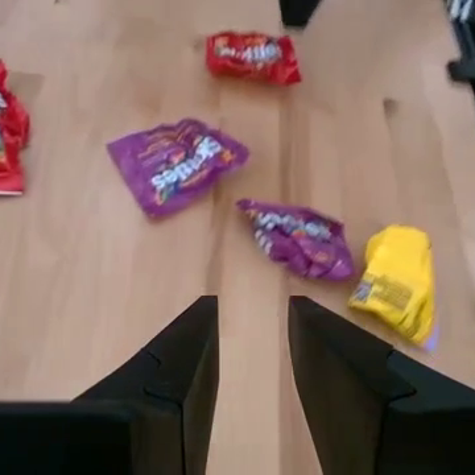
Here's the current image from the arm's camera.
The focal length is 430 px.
Question: Which way does the yellow candy packet located at (395, 290) need to move, left or right, to be horizontally centred in the photo?
Options: right | left
Answer: left

Question: Which way, left or right, should the yellow candy packet located at (395, 290) be dragged across the image to reach the purple crinkly candy packet located at (174, 157)?
Options: right | left
Answer: left

Question: can you tell me if the yellow candy packet located at (395, 290) is down or up from the purple crinkly candy packet located at (174, 157) in the picture?
Options: down | up
Answer: down

